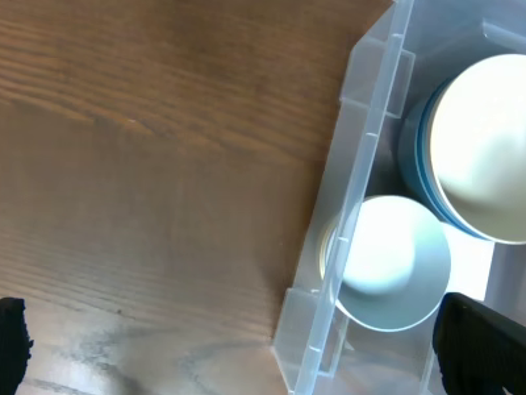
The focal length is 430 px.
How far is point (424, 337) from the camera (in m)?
0.462
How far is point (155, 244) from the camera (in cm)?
42.3
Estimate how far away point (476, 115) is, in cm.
41.5
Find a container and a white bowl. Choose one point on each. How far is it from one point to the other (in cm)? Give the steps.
Container: at (460, 19), depth ≈ 38.6 cm
White bowl: at (513, 132), depth ≈ 41.8 cm
Gap across the image ≈ 12.3 cm
Depth gap = 41.8 − 38.6 = 3.2 cm
Distance = √(gap across the image² + depth gap²) = √(12.3² + 3.2²) = 12.7 cm
